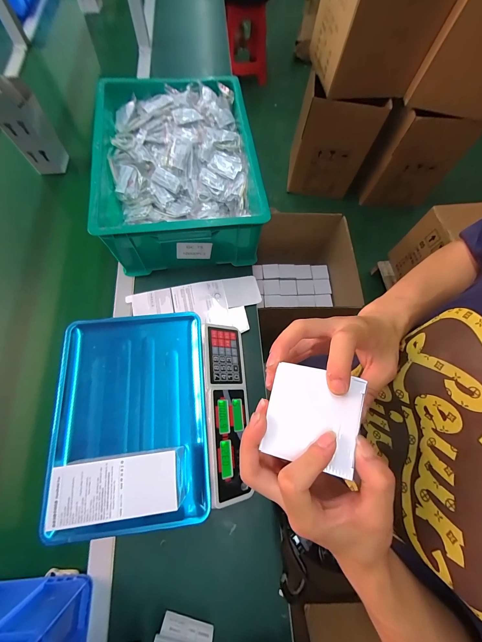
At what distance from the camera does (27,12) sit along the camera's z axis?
3.566 ft

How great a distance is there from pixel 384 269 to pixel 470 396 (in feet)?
4.92

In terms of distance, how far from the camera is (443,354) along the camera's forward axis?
0.22 m

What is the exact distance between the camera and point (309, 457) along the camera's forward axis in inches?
7.06

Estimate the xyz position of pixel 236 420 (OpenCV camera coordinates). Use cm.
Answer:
(-0.8, 19.2, 49.9)

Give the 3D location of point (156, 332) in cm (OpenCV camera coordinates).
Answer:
(-16.0, 2.2, 48.7)

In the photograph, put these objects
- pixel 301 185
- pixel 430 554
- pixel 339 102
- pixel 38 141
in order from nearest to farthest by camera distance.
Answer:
pixel 430 554 < pixel 38 141 < pixel 339 102 < pixel 301 185

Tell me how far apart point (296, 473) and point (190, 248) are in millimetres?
528

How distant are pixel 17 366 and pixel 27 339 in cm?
7.5

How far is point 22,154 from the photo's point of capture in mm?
703

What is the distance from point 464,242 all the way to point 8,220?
102.2cm

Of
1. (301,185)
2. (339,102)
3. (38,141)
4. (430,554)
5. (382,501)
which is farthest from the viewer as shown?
(301,185)

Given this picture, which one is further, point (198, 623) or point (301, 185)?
point (301, 185)

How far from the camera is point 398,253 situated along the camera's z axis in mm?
1422

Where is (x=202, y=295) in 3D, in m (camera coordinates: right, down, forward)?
(-0.092, -0.061, 0.624)

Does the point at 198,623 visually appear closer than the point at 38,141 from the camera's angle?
Yes

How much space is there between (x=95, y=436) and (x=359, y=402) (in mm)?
420

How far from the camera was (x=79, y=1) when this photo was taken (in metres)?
1.13

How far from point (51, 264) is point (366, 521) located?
0.95m

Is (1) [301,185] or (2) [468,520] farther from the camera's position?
(1) [301,185]

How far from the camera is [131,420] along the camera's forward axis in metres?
0.43

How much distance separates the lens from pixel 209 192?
63.2 centimetres

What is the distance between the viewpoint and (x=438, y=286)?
0.31 metres
